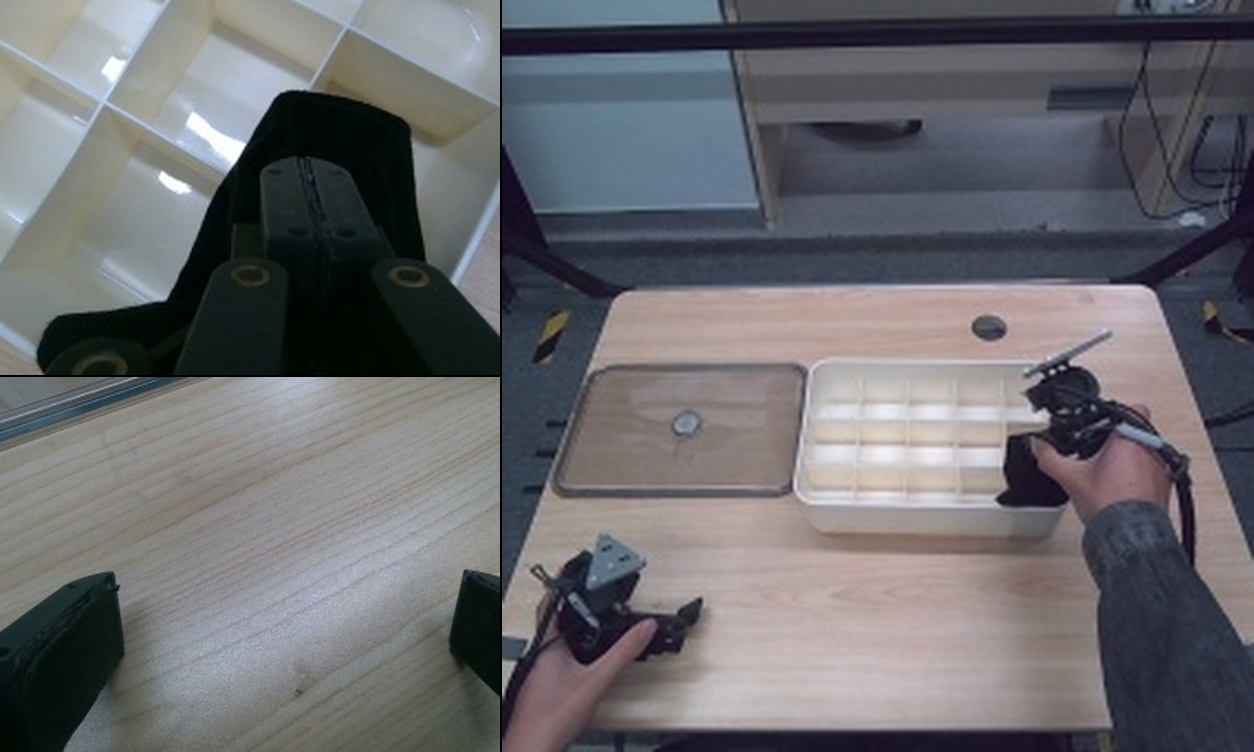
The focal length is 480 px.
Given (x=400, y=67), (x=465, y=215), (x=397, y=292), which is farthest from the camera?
(x=400, y=67)

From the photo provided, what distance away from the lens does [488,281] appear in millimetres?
190

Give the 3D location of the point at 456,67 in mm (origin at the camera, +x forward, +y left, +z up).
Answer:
(200, -89, 51)

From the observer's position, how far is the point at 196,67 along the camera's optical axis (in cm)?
20.6

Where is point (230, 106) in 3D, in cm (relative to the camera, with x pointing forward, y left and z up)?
(20.3, 0.8, 3.4)

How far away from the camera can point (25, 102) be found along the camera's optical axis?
20.8 centimetres

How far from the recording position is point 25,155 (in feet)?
0.673

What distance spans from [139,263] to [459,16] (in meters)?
0.172

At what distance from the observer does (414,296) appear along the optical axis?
0.219ft

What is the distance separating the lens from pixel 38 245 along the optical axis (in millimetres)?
167

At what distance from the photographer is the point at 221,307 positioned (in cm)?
6.4

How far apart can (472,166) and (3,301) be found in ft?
0.485

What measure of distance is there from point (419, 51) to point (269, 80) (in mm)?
66

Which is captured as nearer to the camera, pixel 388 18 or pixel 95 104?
pixel 95 104

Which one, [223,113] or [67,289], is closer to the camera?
[67,289]

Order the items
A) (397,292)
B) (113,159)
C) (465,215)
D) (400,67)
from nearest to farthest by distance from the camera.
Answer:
1. (397,292)
2. (465,215)
3. (400,67)
4. (113,159)

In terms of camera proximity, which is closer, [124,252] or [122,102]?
[122,102]

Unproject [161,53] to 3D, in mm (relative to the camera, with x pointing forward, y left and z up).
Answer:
(177, 33, 50)

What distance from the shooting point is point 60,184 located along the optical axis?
0.519 ft

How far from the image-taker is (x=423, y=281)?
0.231 feet

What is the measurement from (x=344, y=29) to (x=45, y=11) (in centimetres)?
12.2

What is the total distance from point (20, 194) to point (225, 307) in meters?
0.167

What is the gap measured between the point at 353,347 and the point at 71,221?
13.3 cm
